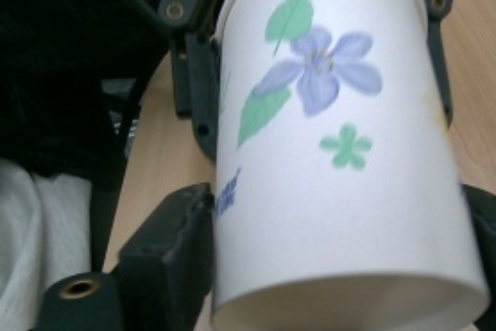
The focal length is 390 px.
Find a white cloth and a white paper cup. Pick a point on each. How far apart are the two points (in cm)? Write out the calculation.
White cloth: pixel (0, 217), depth ~ 29.6 cm
White paper cup: pixel (350, 274), depth ~ 6.3 cm
Gap in the image plane ~ 23.4 cm
Depth gap = 29.6 - 6.3 = 23.3 cm
Total distance = sqrt(gap in the image plane**2 + depth gap**2) = sqrt(23.4**2 + 23.3**2) = 33.0 cm
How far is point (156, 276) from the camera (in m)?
0.068
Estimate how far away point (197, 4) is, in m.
0.116
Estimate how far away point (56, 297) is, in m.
0.066
